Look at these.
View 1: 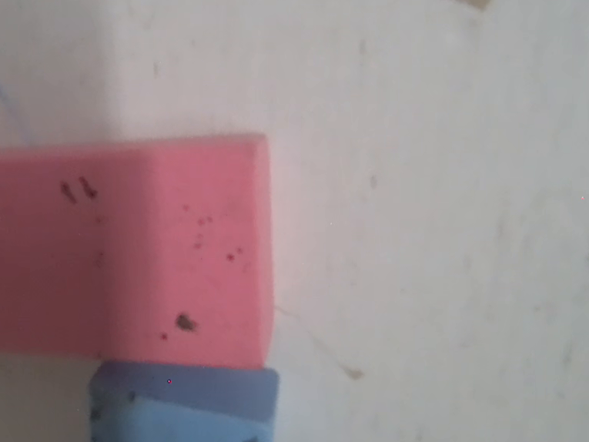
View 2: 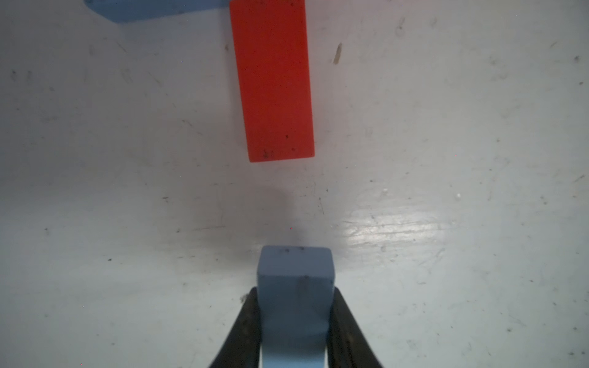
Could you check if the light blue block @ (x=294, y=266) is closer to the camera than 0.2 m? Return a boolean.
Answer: True
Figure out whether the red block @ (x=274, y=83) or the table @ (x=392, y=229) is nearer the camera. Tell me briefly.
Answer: The red block, by the look of it.
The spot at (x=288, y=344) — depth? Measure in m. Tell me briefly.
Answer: About 0.081 m.
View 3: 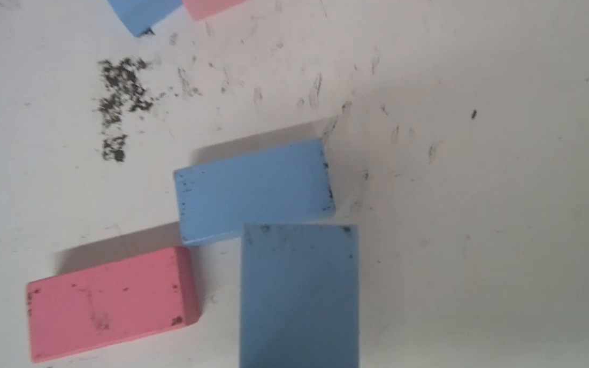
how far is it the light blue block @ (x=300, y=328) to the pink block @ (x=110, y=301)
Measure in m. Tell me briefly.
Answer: Looks like 0.088 m.
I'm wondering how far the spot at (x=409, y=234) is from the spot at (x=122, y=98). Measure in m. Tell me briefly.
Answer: My estimate is 0.139 m.
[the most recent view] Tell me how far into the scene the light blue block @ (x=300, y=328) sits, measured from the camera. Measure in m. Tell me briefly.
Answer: I'd say 0.084 m.
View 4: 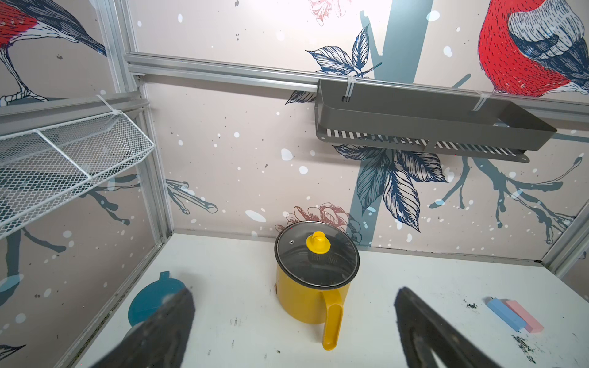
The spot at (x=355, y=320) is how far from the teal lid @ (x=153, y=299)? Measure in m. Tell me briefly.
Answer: Looks like 0.386 m.
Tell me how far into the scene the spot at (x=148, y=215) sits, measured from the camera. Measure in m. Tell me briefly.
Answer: 0.573 m.
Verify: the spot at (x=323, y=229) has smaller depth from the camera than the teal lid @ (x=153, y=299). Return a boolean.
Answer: False
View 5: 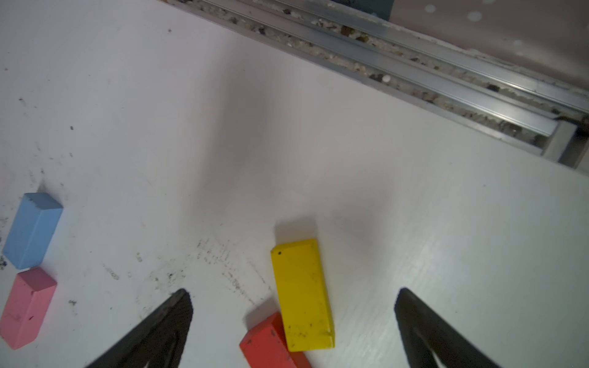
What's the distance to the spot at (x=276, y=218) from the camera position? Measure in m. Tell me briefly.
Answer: 0.151 m or so.
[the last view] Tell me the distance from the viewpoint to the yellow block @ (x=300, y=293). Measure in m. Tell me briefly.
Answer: I'd estimate 0.131 m.
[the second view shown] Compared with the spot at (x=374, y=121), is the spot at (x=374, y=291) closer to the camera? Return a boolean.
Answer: False
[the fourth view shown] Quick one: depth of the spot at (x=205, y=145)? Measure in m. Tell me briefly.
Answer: The camera is 0.533 m from the spot at (x=205, y=145).
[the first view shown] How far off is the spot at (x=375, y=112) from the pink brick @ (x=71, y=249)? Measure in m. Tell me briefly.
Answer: approx 0.045 m
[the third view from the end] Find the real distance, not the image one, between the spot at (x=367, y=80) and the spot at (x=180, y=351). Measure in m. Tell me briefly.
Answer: I'd say 0.132 m.
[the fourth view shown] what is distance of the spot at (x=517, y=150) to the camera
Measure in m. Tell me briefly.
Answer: Around 0.391 m.
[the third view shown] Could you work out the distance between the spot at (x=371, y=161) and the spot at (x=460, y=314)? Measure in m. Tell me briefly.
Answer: Around 0.067 m, point to point.
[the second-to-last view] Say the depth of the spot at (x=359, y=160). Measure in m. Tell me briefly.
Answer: Depth: 0.551 m.
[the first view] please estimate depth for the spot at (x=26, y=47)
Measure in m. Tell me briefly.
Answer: It's about 0.075 m away.
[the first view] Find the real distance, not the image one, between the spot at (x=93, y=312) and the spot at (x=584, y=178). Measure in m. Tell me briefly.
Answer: My estimate is 0.066 m.
